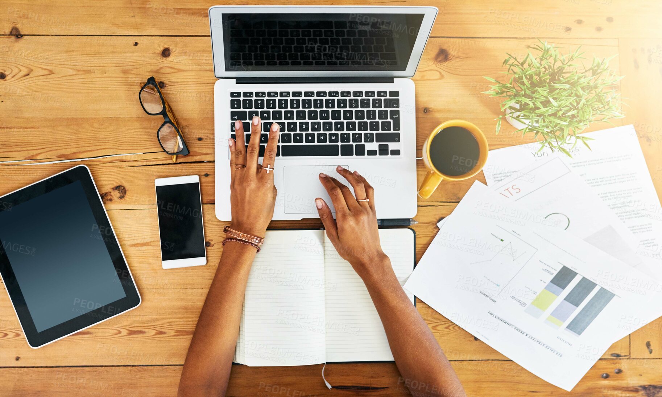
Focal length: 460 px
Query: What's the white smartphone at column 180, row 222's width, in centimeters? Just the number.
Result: 6.8
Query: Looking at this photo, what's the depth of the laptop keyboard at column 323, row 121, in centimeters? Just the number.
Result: 70.8
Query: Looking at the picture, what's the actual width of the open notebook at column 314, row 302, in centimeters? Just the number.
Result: 29.4
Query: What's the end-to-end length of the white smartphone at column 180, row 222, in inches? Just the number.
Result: 5.6
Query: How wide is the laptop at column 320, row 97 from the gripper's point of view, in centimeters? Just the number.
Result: 38.1
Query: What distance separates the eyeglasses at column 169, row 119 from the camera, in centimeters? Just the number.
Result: 70.1
